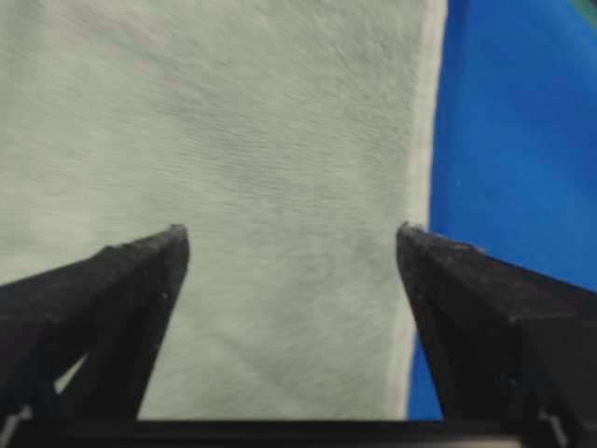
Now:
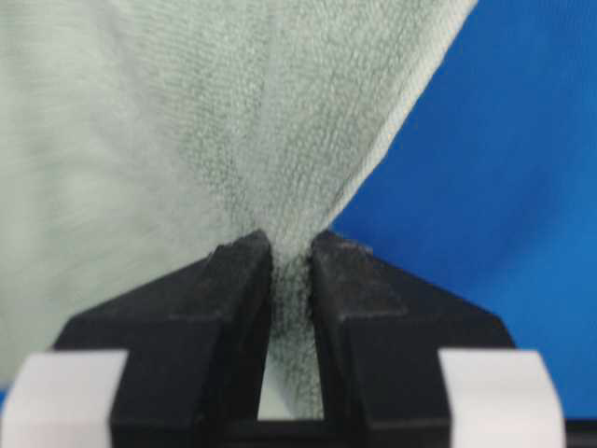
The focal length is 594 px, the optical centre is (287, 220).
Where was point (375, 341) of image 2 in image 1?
on the gripper
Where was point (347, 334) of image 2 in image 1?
on the gripper
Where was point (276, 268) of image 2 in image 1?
moved
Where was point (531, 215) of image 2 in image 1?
hidden
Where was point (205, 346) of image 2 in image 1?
on the gripper
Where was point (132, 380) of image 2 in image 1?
on the gripper
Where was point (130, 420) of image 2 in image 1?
on the gripper
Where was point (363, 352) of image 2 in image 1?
on the gripper
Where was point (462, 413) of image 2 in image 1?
on the gripper
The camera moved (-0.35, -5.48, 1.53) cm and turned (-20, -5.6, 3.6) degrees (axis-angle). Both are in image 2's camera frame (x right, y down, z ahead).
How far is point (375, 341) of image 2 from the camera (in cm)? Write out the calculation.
In image 1: it moves with the camera, so can't triangulate
Estimated depth: about 8.9 cm
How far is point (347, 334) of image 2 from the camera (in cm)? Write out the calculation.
In image 1: it moves with the camera, so can't triangulate
Estimated depth: about 8.9 cm
